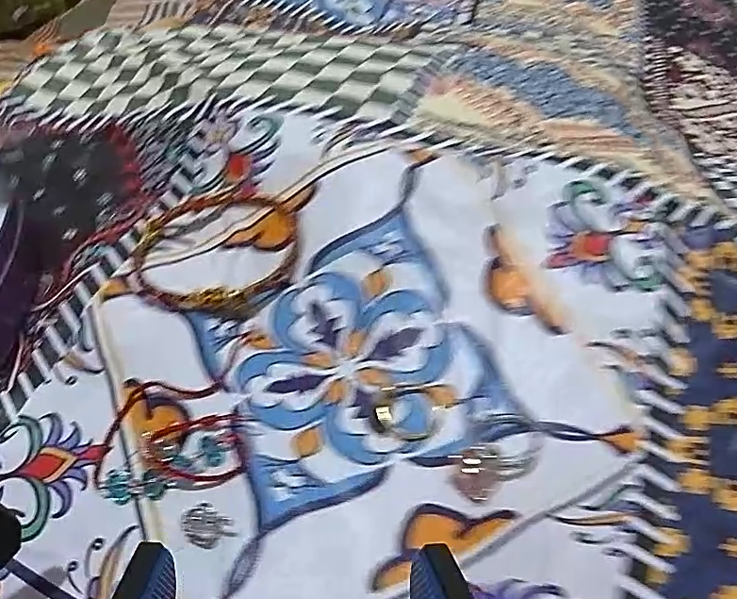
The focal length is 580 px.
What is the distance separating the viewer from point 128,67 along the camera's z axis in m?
0.314

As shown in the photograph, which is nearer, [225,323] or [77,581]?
[77,581]

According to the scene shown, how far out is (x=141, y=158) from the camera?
0.853 ft

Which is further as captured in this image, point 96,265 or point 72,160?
point 72,160

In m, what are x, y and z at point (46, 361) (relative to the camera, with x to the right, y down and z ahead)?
(-0.113, 0.019, 0.183)

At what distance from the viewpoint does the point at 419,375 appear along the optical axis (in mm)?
182

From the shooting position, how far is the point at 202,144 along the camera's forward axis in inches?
9.79

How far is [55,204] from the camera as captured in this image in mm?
243

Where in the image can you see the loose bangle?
(214,251)

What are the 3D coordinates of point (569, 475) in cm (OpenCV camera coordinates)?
(5.9, 4.7, 15.4)

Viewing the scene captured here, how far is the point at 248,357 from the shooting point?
0.186 metres

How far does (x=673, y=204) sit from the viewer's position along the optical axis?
0.213 meters

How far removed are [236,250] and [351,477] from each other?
9.9 cm

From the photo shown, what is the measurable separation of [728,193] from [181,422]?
336 mm

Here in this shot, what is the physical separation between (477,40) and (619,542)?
14.39 inches

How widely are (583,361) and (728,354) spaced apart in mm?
55

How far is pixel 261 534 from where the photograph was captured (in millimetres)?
145

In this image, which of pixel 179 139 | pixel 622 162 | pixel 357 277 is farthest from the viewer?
pixel 179 139
